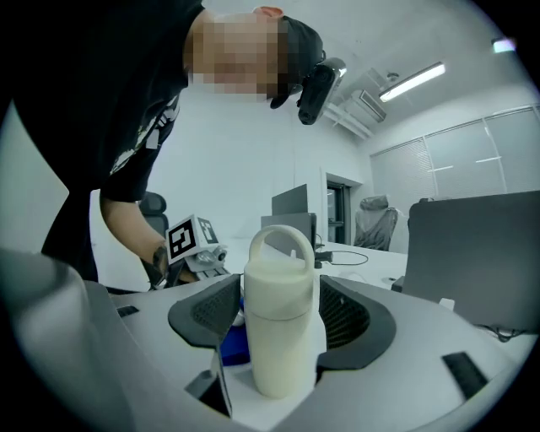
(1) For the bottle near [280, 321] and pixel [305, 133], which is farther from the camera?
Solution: pixel [305, 133]
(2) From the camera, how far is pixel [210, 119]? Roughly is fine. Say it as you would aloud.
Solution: one hundred twenty-five centimetres
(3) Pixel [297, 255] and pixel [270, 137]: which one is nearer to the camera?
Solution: pixel [297, 255]
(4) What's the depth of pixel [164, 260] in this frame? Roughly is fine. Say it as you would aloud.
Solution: seventeen centimetres
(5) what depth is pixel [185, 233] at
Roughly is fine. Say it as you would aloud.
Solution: eighteen centimetres
